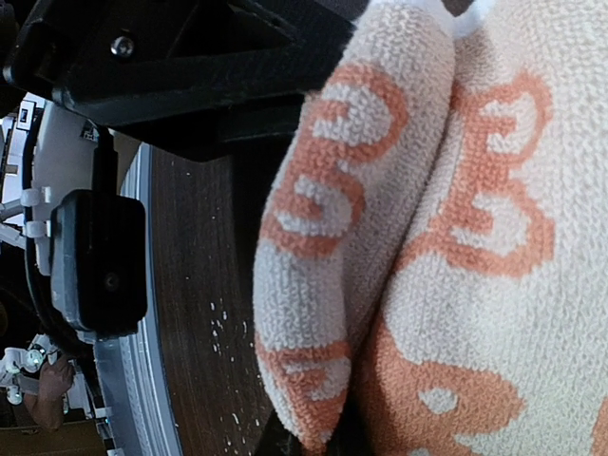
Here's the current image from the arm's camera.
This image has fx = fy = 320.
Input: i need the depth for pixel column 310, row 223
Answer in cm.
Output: 6.7 cm or so.
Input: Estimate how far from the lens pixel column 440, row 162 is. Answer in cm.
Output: The depth is 7.3 cm.
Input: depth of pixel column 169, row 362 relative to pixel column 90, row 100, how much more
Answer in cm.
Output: 14.9 cm more distance.
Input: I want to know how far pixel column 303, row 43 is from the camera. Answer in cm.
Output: Estimated at 6.5 cm.
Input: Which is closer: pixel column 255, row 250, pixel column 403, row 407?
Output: Going with pixel column 403, row 407.
